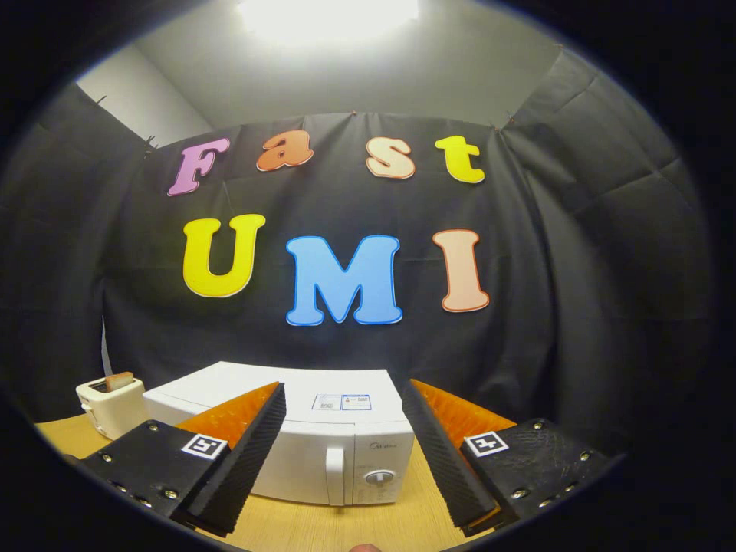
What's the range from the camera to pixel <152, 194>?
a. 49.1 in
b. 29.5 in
b.
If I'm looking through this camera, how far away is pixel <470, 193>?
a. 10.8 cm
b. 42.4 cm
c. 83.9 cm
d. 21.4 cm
c.
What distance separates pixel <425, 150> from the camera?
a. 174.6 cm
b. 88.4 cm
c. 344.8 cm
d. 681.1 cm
b.
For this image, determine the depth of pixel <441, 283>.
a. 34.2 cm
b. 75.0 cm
b.
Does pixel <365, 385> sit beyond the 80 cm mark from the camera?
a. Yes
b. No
b.
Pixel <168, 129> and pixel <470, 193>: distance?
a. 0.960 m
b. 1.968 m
b.
